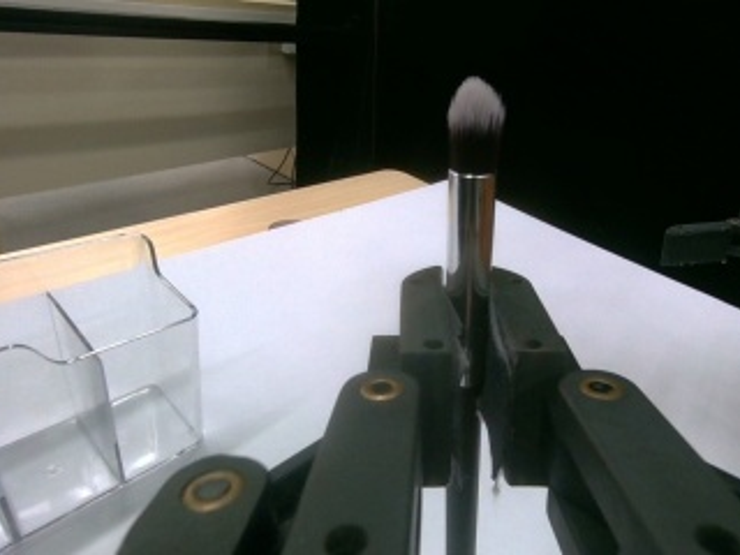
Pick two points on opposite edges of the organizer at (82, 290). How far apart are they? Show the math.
Physical size ~ 11.9 cm
Edges: (62, 246), (62, 514)
Size in pixels = 514 - 246 = 268 px
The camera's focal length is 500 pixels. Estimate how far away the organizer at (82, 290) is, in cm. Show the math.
Distance = focal length * physical size / size in pixels = 500 * 11.9 / 268 = 22.2 cm
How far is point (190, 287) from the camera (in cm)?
38.2
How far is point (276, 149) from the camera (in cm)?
188.0
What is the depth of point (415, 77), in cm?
134.9
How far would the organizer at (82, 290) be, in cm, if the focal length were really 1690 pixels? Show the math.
Distance = focal length * physical size / size in pixels = 1690 * 11.9 / 268 = 75.0 cm
